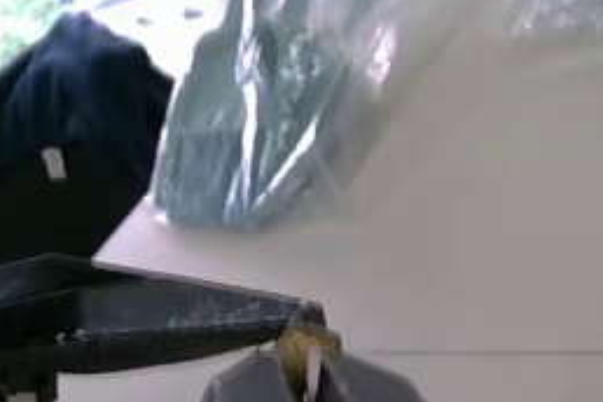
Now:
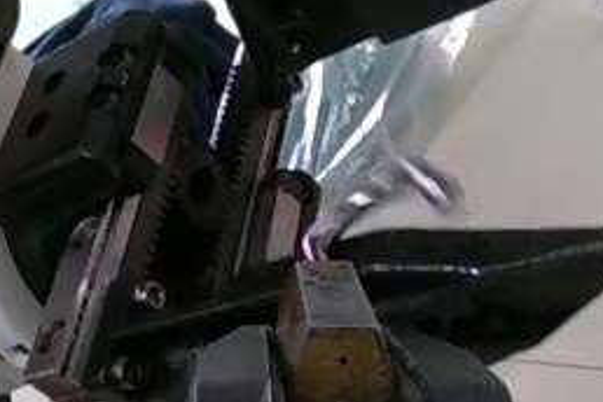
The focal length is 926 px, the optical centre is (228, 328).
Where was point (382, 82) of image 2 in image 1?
[313, 107]
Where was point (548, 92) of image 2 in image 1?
[466, 110]
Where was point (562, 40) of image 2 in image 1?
[476, 63]
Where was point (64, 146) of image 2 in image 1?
moved
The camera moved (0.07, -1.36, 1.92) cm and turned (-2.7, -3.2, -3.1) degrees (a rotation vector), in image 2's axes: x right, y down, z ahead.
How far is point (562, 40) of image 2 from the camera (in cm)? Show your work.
Match in image 1: (476, 63)
Lens distortion: small
Corrected for the turn = (476, 63) rotated by (2.7, 3.2, 3.1) degrees = (552, 26)
Disparity in y = 26 − 40 = -14 px
Pixels from centre = 26 − 328 = -302 px
Depth = (focal length × move down − pixels from centre × move ahead) ÷ disparity = (926 × (-1.36) − (-302) × 1.92) ÷ (-14) = (-1259.36 − (-579.84)) ÷ (-14) = -679.52 ÷ (-14) = 48.5 cm
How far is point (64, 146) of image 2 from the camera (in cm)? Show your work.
Match in image 1: it moved, so can't triangulate
Estimated depth ≈ 15.0 cm
